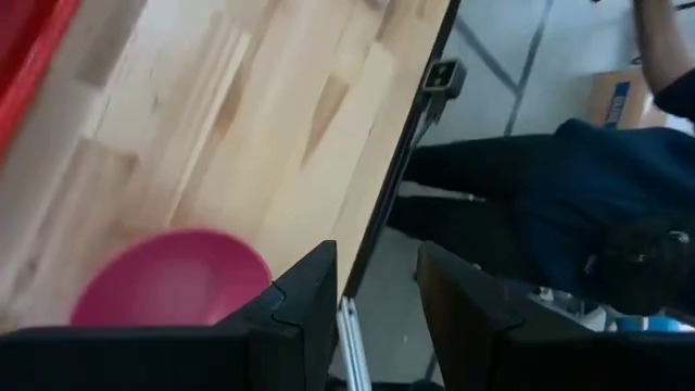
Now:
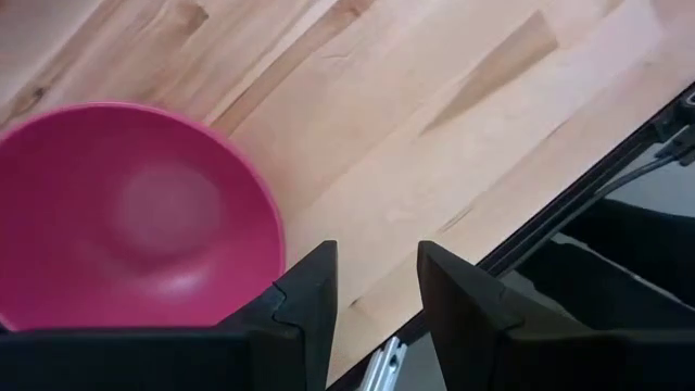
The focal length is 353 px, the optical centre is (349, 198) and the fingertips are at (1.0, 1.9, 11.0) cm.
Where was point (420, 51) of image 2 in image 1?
[279, 119]
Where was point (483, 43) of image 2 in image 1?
[311, 101]
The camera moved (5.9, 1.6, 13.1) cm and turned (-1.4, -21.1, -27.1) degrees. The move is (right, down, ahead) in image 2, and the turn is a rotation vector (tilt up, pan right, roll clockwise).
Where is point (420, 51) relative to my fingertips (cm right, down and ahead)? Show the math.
Same point in image 1: (279, 119)
Lens distortion: small
With the camera's turn undone = (279, 119) rotated by (1.4, 21.1, 27.1) degrees = (453, 116)
Disparity in y = 116 - 51 = 65 px
Pixels from centre = 116 - 198 = -82 px
Depth = (focal length × move down - pixels from centre × move ahead) / disparity = (353 × 1.6 - (-82) × 13.1) / 65 = (564.8 - (-1074.2)) / 65 = 1639 / 65 = 25.2 cm
Right of the camera = (x - centre x) × depth / focal length = (420 - 349) × 25.2 / 353 = 5.1 cm
Down from the camera = (y - centre y) × depth / focal length = (51 - 198) × 25.2 / 353 = -10.5 cm
Offset = (right, down, depth) - fingertips = (5.1, -10.5, 25.2) - (1.0, 1.9, 11.0) = (4.1, -12.4, 14.2) cm
Would the fingertips close on that exact spot? no
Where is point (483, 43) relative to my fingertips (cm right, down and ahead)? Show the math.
Same point in image 1: (311, 101)
Lens distortion: small
With the camera's turn undone = (311, 101) rotated by (1.4, 21.1, 27.1) degrees = (493, 111)
Disparity in y = 111 - 43 = 68 px
Pixels from centre = 111 - 198 = -87 px
Depth = (focal length × move down - pixels from centre × move ahead) / disparity = (353 × 1.6 - (-87) × 13.1) / 68 = (564.8 - (-1139.7)) / 68 = 1704.5 / 68 = 25.1 cm
Right of the camera ≈ 9.6 cm
Down from the camera ≈ -11.1 cm
Offset = (right, down, depth) - fingertips = (9.6, -11.1, 25.1) - (1.0, 1.9, 11.0) = (8.6, -13.0, 14.1) cm
Would the fingertips close on that exact spot? no
